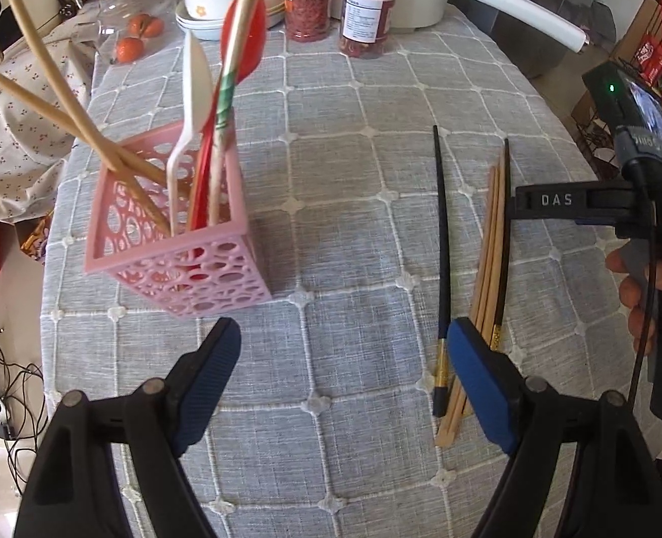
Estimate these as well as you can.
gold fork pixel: Not in view
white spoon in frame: Yes
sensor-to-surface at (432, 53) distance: 30.3 centimeters
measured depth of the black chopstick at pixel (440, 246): 21.6 centimeters
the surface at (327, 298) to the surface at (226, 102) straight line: 13.4 centimeters
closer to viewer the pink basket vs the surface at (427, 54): The pink basket
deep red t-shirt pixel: Not in this picture
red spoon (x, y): (252, 50)
